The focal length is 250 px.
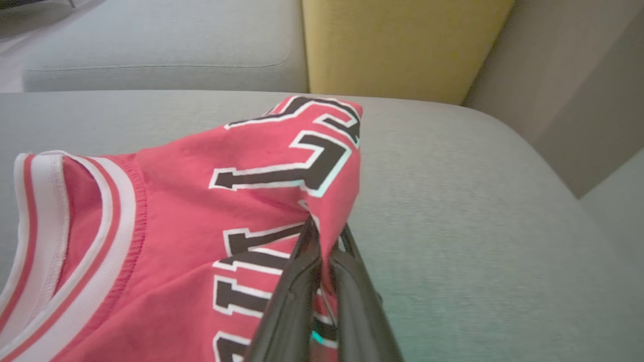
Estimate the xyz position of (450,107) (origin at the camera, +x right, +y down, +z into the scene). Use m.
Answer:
(0.203, -0.148, 0.387)

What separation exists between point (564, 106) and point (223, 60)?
56.1 centimetres

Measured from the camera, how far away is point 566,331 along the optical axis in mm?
163

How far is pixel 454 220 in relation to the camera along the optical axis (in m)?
0.214

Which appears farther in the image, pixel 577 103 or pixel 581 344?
pixel 577 103

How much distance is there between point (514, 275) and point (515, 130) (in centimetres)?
33.7

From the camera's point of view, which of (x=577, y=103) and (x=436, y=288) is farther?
(x=577, y=103)

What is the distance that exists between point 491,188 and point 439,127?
0.366 ft

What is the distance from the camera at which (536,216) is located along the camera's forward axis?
22.9 cm

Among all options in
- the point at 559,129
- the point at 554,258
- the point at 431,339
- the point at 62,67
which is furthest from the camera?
the point at 62,67

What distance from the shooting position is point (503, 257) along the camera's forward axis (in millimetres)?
196

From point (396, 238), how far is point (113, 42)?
0.632 metres

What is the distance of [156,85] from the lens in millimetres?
453

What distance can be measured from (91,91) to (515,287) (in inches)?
20.49

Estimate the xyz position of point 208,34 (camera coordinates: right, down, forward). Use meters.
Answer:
(-0.232, -0.339, 0.495)

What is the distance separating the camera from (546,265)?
0.195 meters

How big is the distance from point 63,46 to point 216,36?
0.301 m

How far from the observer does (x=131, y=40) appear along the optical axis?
0.466m

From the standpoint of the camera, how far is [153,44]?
1.521 ft

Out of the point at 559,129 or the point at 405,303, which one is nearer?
the point at 405,303

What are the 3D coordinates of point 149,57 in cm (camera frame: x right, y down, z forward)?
(-32.3, -26.9, 45.1)

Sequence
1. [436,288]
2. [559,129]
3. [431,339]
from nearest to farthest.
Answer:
[431,339] → [436,288] → [559,129]

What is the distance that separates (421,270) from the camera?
18.2cm
